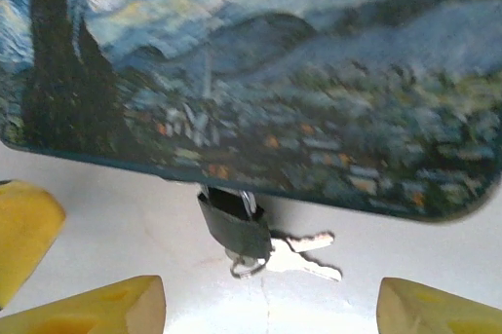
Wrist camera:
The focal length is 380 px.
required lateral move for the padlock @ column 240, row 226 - left
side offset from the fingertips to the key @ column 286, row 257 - right: 0.7 cm
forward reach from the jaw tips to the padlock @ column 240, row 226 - 5.9 cm
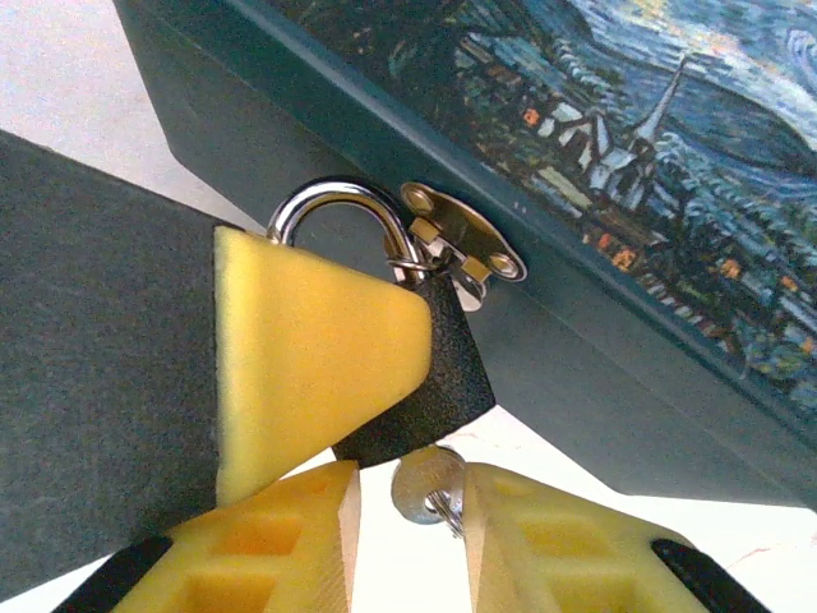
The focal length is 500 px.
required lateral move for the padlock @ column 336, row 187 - left
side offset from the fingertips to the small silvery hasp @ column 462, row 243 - right: 0.9 cm
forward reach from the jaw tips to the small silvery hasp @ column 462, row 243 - 2.3 cm
